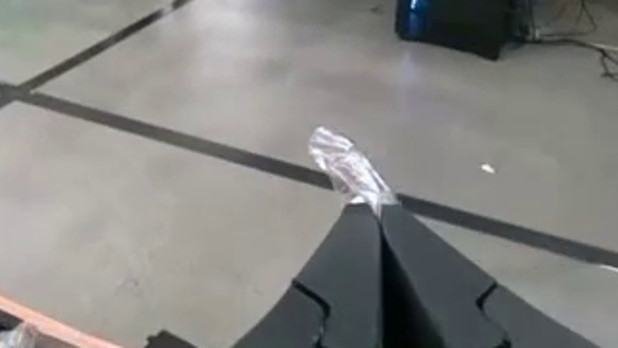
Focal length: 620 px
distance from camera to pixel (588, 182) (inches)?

74

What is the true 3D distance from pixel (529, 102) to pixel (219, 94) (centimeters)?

114

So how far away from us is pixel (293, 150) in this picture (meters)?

1.96

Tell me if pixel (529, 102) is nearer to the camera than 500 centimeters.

Yep

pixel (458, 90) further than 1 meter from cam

Yep

